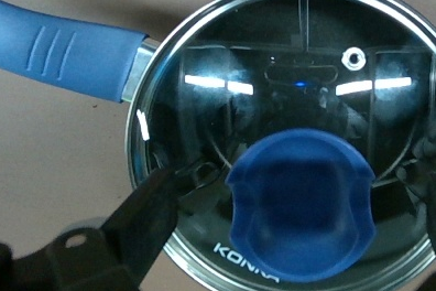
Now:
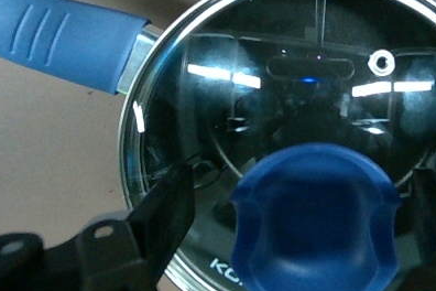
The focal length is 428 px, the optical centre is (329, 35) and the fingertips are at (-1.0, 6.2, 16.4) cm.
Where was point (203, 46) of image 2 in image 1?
[196, 54]
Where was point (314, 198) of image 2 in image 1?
[299, 178]
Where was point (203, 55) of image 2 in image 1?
[196, 61]
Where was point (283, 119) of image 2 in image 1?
[271, 114]
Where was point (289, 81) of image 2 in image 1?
[280, 84]
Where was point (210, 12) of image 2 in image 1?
[201, 24]
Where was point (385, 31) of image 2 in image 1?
[363, 33]
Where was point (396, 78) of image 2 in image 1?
[374, 75]
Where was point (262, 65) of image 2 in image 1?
[253, 71]
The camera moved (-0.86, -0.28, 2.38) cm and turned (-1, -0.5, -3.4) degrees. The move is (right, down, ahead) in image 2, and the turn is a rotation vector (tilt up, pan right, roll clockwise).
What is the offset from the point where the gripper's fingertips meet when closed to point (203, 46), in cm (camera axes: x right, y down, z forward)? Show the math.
Same point in image 1: (196, 54)
Lens distortion: small
Corrected for the turn = (196, 54) rotated by (1, 0.5, 3.4) degrees = (199, 39)
Parallax in y = 39 - 46 = -7 px, too small to triangulate
Depth by eye: about 18.9 cm
Right of the camera = (x - centre x) * depth / focal length = (203 - 329) * 18.9 / 428 = -5.6 cm
Down from the camera = (y - centre y) * depth / focal length = (46 - 35) * 18.9 / 428 = 0.5 cm
From the fingertips = (right, down, depth) - fingertips = (-5.6, 0.5, 18.9) - (-1.0, 6.2, 16.4) = (-4.6, -5.7, 2.5) cm
Between the fingers? no
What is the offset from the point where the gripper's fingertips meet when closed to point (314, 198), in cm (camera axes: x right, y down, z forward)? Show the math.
Same point in image 1: (299, 178)
Lens distortion: small
Corrected for the turn = (299, 178) rotated by (1, 0.5, 3.4) degrees = (295, 168)
Parallax in y = 168 - 198 = -30 px
Pixels from centre = 168 - 35 = 133 px
Depth = (focal length * move down - pixels from centre * move ahead) / parallax = (428 * (-0.28) - 133 * 2.38) / (-30) = (-119.84 - 316.54) / (-30) = -436.38 / (-30) = 14.5 cm
Right of the camera = (x - centre x) * depth / focal length = (314 - 329) * 14.5 / 428 = -0.5 cm
Down from the camera = (y - centre y) * depth / focal length = (198 - 35) * 14.5 / 428 = 5.5 cm
From the fingertips = (right, down, depth) - fingertips = (-0.5, 5.5, 14.5) - (-1.0, 6.2, 16.4) = (0.5, -0.7, -1.9) cm
Between the fingers? yes
